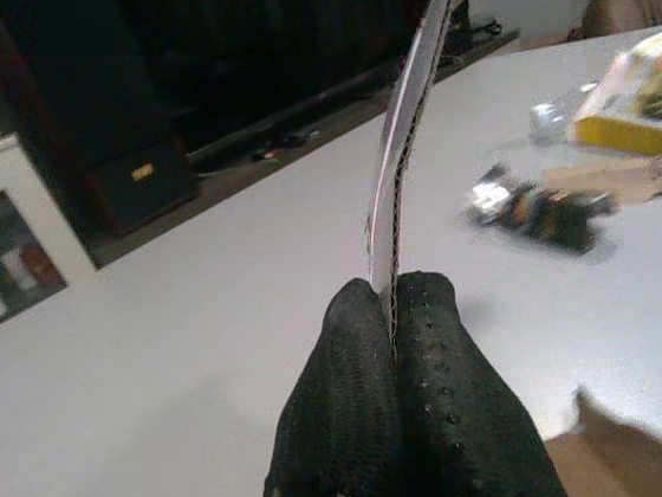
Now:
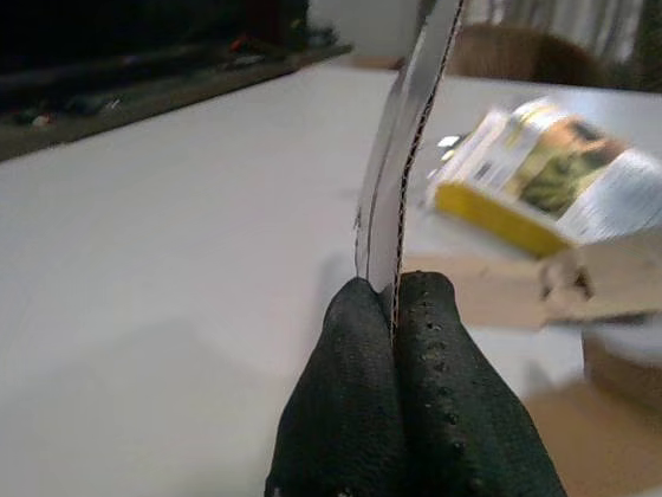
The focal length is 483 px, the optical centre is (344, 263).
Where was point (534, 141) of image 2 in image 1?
[650, 67]
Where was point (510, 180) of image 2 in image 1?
[631, 103]
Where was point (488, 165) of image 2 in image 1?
[615, 96]
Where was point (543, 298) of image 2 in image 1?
[653, 179]
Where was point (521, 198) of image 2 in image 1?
[640, 114]
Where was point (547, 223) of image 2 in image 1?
[661, 126]
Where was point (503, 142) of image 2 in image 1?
[625, 75]
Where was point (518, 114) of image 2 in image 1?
[636, 50]
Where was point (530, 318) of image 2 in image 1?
[642, 195]
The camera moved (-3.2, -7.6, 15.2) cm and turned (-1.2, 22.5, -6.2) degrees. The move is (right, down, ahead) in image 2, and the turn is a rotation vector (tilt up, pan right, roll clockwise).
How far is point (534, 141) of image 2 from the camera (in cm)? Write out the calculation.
In image 1: (650, 67)
Lens distortion: small
Corrected for the turn = (650, 67) rotated by (1.2, -22.5, 6.2) degrees = (446, 105)
Parallax in x = 446 - 534 = -88 px
Pixels from centre = 446 - 344 = 102 px
Depth = (focal length * move right - pixels from centre * move ahead) / parallax = (483 * (-3.2) - 102 * 15.2) / (-88) = (-1545.6 - 1550.4) / (-88) = -3096 / (-88) = 35.2 cm
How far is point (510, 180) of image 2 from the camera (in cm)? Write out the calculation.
In image 1: (631, 103)
Lens distortion: small
Corrected for the turn = (631, 103) rotated by (1.2, -22.5, 6.2) degrees = (428, 133)
Parallax in x = 428 - 510 = -82 px
Pixels from centre = 428 - 344 = 84 px
Depth = (focal length * move right - pixels from centre * move ahead) / parallax = (483 * (-3.2) - 84 * 15.2) / (-82) = (-1545.6 - 1276.8) / (-82) = -2822.4 / (-82) = 34.4 cm
